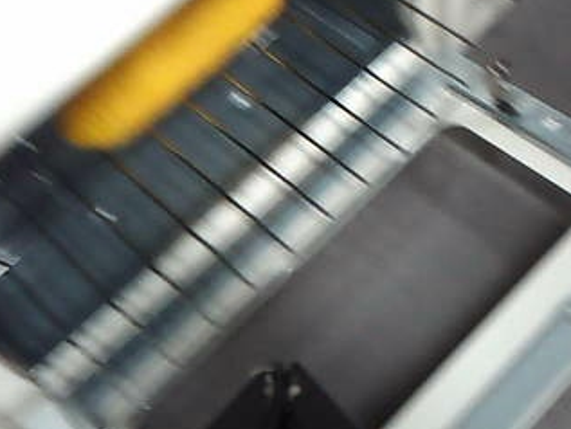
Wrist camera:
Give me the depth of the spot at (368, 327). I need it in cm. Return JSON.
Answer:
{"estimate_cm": 41.4}
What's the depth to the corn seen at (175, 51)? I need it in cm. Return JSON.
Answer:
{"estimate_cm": 35.5}
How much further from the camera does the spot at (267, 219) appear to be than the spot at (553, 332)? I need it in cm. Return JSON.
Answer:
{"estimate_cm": 7.0}
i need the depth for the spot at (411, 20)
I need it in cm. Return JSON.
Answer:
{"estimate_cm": 42.4}
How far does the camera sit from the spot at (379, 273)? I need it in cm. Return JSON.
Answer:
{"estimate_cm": 42.7}
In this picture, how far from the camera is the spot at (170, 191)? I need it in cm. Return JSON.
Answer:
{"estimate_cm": 44.7}
